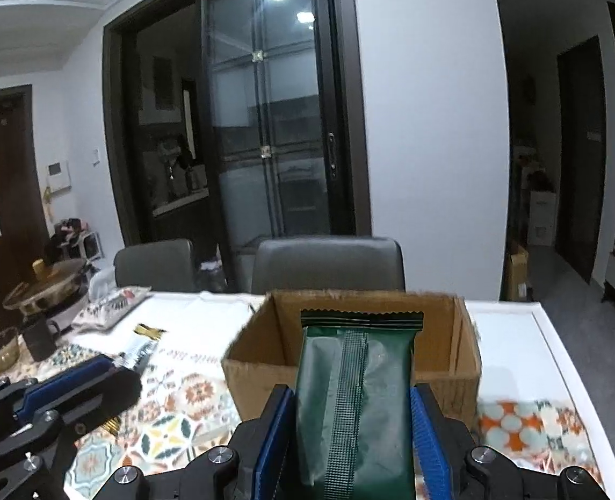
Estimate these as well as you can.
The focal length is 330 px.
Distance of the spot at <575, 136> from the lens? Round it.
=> 2.2 m
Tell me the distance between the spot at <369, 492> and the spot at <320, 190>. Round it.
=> 1.5 m
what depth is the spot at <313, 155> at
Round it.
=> 1.5 m
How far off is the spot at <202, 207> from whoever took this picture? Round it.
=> 2.7 m
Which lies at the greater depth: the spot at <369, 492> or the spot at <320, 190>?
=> the spot at <320, 190>
